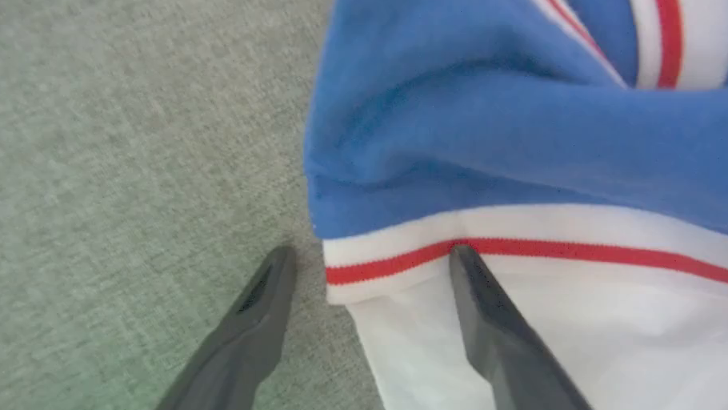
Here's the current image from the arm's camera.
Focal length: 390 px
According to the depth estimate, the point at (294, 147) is 0.091m from the camera.
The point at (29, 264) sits 0.083m from the camera.
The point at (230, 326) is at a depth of 0.074m.
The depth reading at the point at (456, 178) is 0.097m.
